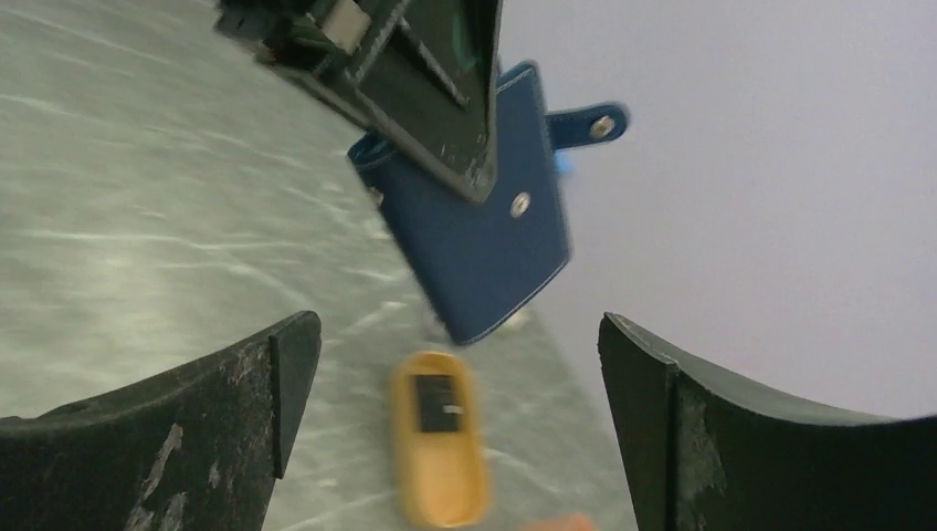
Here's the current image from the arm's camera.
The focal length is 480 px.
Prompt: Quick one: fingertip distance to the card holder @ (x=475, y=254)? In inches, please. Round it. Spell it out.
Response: Two inches

